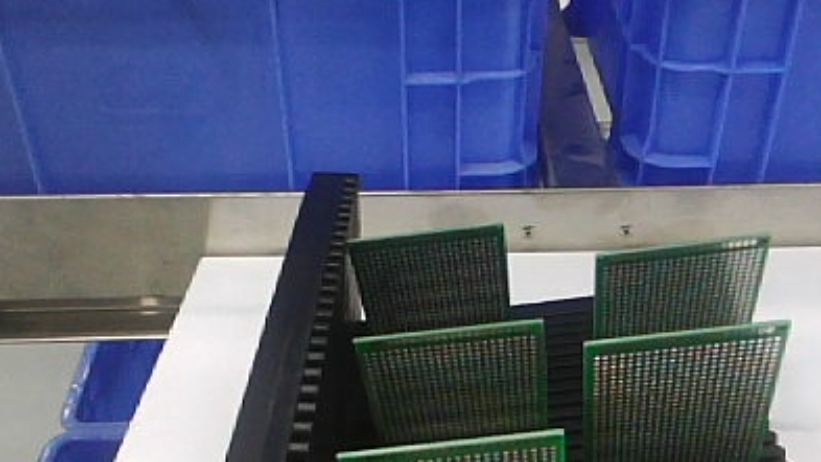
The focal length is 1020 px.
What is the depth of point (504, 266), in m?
0.40
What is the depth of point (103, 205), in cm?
56.8
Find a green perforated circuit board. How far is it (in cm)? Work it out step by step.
Location: (671, 402)
Edge pixels: (585, 410), (774, 391)
Apparent size = √((774 - 585)² + (410 - 391)²) = 190 px
Actual size ≈ 6.1 cm
Depth = focal length · actual size / apparent size = 1020 · 6.1 / 190 = 32.7 cm
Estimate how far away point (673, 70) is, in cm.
54.6
